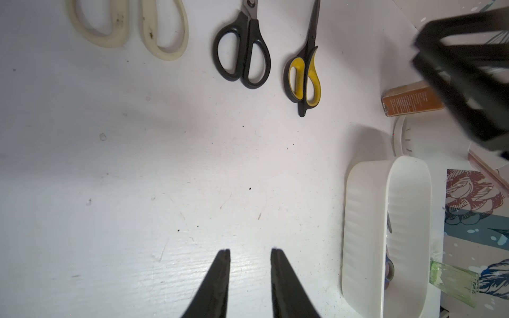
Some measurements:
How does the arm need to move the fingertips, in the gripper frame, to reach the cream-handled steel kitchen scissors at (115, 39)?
0.109 metres left, 0.102 metres up, 0.104 metres forward
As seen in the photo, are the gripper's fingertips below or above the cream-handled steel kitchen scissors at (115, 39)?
below
